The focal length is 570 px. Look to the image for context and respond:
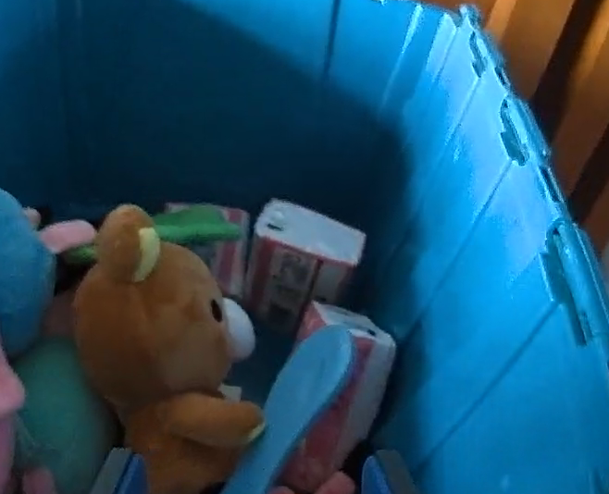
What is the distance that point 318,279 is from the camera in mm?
469

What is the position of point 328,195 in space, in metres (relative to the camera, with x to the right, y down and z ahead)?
(0.024, -0.051, 0.571)

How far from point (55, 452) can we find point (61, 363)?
57 millimetres

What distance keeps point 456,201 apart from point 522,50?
0.415m

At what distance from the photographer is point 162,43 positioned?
486 mm

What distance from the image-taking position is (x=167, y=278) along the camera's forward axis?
1.011ft

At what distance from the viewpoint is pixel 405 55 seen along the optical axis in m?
0.480

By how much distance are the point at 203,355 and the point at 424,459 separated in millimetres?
134

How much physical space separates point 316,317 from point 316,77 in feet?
0.763

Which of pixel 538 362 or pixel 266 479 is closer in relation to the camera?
pixel 538 362

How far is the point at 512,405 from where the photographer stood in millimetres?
217

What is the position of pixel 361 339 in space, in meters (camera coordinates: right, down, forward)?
(0.035, 0.056, 0.346)

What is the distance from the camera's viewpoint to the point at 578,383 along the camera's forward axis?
0.592 feet

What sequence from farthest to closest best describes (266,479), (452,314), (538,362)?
1. (452,314)
2. (266,479)
3. (538,362)

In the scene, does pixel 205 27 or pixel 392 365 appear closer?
pixel 392 365

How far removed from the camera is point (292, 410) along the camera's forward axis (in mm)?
297

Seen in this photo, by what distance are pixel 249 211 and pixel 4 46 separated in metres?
0.293

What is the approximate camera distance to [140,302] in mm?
296

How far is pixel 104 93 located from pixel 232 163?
5.68 inches

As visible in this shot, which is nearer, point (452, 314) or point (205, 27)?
point (452, 314)

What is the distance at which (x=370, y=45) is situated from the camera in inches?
18.86

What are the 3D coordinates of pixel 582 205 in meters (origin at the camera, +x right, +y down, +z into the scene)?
(0.451, -0.076, 0.850)

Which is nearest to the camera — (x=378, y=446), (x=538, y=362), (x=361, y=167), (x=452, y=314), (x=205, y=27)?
(x=538, y=362)
